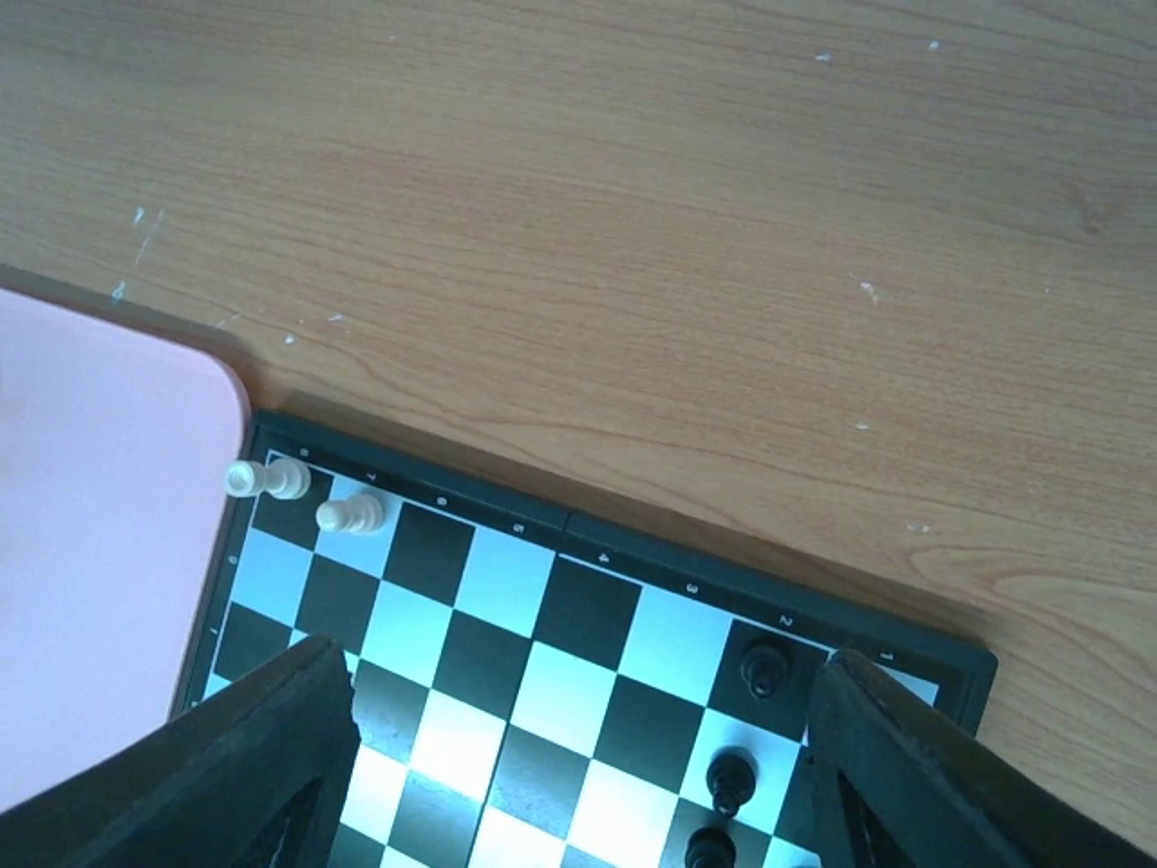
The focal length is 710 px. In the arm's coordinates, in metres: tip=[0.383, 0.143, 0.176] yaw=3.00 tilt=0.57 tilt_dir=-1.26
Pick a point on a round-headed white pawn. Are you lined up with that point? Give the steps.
Round-headed white pawn: pixel (358, 514)
Spot straight below the gripper: (709, 558)
Gap right in the picture ~ -0.126 m
Gap up in the picture ~ 0.011 m
Picture right, in the arm's axes = (cos(yaw), sin(yaw)) = (cos(3.00), sin(3.00)) = (-0.990, 0.141)
Picture up, in the arm's axes = (-sin(yaw), cos(yaw)) = (-0.141, -0.990)
Move = gap right * picture right + gap up * picture up = -0.126 * (-0.990, 0.141) + 0.011 * (-0.141, -0.990) = (0.123, -0.029) m
New position = tip + move = (0.383, 0.143) + (0.123, -0.029) = (0.506, 0.114) m
Distance to move = sqrt(0.123**2 + (-0.029)**2) = 0.126 m
Lined up (within 0.02 m)? 0.126 >= 0.02, so no
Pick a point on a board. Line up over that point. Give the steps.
Board: pixel (545, 651)
Spot straight below the gripper: (709, 558)
Gap right in the picture ~ -0.058 m
Gap up in the picture ~ -0.035 m
Picture right, in the arm's axes = (cos(yaw), sin(yaw)) = (cos(3.00), sin(3.00)) = (-0.990, 0.141)
Picture up, in the arm's axes = (-sin(yaw), cos(yaw)) = (-0.141, -0.990)
Move = gap right * picture right + gap up * picture up = -0.058 * (-0.990, 0.141) + (-0.035) * (-0.141, -0.990) = (0.062, 0.026) m
New position = tip + move = (0.383, 0.143) + (0.062, 0.026) = (0.445, 0.169) m
Distance to move = sqrt(0.062**2 + 0.026**2) = 0.067 m
Lined up to begin with (within 0.02 m)? 0.067 >= 0.02, so no
